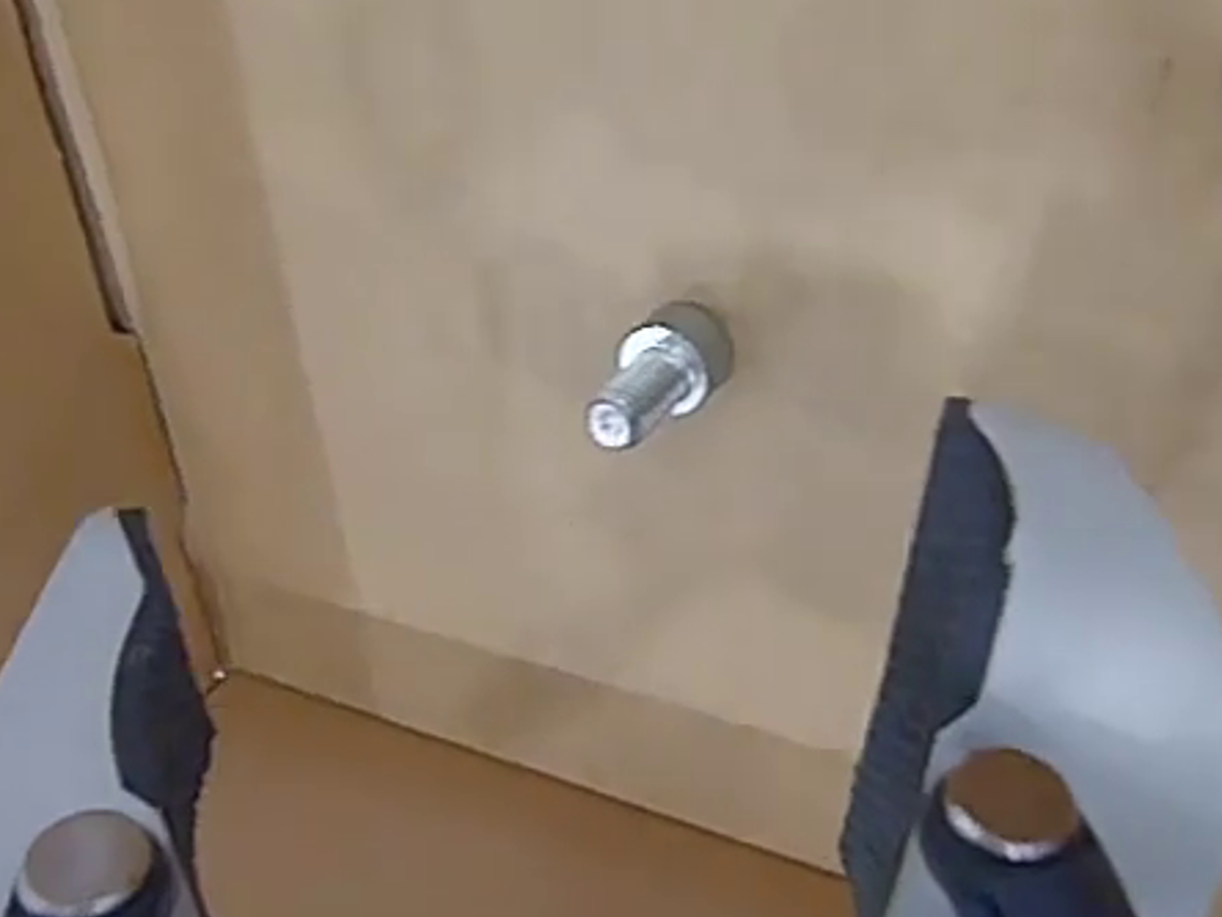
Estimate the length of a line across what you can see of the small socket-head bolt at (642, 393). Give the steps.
True size ≈ 2.1 cm
Edges: (593, 442), (718, 318)
Size in pixels = √((718 − 593)² + (442 − 318)²) = 176 px
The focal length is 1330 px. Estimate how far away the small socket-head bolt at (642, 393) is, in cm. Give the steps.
Distance = focal length × true size / size in pixels = 1330 × 2.1 / 176 = 15.9 cm
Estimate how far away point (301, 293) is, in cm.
19.5
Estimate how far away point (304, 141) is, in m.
0.18
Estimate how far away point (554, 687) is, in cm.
21.1
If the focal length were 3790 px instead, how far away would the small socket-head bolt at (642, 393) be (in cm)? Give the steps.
Distance = focal length × true size / size in pixels = 3790 × 2.1 / 176 = 45.2 cm
